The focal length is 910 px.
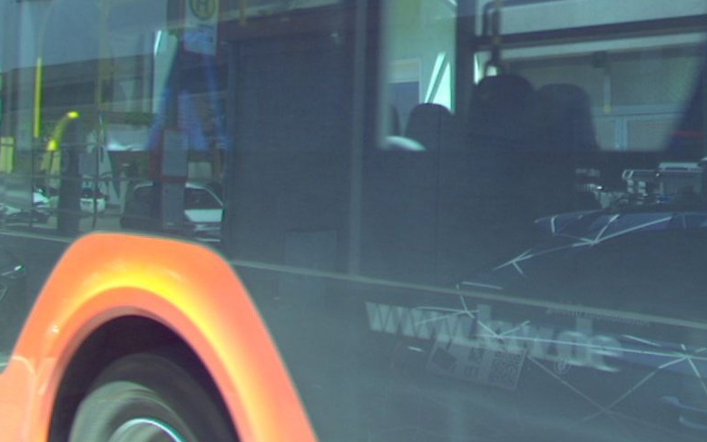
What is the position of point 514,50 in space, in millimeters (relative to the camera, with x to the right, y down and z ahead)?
(288, -296, 1570)

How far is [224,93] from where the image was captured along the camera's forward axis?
2.51 metres

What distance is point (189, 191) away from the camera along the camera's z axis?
21.5 ft

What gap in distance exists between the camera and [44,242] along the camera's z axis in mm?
6847

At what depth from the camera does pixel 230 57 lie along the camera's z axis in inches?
87.3

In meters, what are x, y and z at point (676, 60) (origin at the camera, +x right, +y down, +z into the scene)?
(0.53, -0.26, 1.43)

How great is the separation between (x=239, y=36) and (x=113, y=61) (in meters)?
0.60

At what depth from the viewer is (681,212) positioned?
11.2ft

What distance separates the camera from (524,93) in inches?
63.7

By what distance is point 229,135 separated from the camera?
2.59m

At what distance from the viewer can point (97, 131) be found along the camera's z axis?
267 centimetres

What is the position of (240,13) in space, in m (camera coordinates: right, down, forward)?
(-0.28, -0.50, 2.23)

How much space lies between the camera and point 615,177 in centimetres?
318
